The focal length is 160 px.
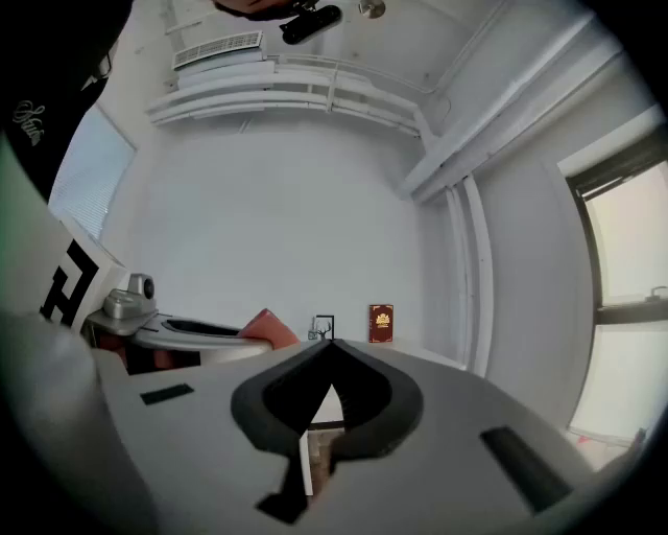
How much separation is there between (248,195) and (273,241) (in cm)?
45.6

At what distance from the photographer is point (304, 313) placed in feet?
3.370

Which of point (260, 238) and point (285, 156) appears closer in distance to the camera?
point (260, 238)

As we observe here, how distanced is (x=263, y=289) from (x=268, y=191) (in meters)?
0.765

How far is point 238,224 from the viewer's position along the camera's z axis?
1054 millimetres

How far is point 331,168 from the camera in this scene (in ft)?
4.196

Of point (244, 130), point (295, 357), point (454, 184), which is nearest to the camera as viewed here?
point (295, 357)

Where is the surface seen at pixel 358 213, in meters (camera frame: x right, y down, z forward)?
(0.179, -0.401, 1.239)

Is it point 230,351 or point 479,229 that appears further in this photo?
point 479,229

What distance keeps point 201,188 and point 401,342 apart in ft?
6.719

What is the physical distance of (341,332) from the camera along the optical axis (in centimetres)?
104.5

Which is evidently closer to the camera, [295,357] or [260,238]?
[295,357]

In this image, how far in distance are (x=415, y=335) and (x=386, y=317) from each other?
35.0cm

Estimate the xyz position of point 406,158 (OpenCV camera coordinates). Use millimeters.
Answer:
(786, -1175, 1493)

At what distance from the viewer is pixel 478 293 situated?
2.718ft

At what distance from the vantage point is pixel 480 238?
2.704ft

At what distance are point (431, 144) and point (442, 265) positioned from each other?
1.021 meters

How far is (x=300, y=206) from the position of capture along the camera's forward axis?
1162mm

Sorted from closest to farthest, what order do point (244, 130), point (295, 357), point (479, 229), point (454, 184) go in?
point (295, 357)
point (479, 229)
point (454, 184)
point (244, 130)

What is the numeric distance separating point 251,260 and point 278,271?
0.692 ft

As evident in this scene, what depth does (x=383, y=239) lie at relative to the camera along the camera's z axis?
1237mm

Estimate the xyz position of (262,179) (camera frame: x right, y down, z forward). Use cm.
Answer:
(-61.3, -69.6, 114.9)

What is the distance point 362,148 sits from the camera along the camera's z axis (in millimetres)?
1397
